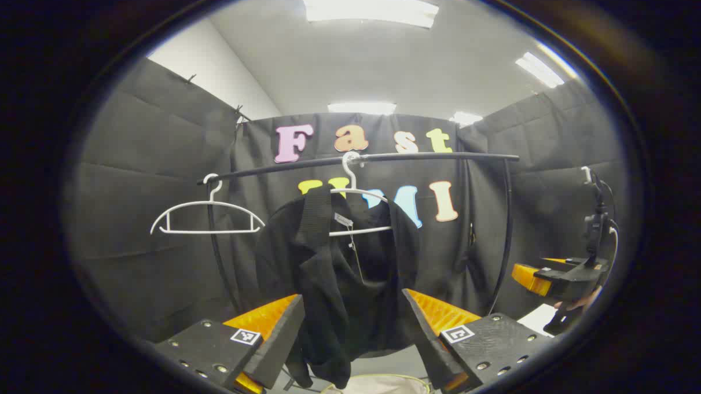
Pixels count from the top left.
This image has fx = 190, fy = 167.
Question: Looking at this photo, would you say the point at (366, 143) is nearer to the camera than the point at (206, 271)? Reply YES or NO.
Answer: NO

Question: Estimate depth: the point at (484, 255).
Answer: 88.2 cm

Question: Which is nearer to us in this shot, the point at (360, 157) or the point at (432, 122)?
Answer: the point at (360, 157)

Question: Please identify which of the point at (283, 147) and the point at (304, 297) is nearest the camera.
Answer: the point at (304, 297)

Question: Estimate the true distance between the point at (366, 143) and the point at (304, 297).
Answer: 119.8 cm

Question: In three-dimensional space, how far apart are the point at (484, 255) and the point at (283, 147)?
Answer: 161.1 cm

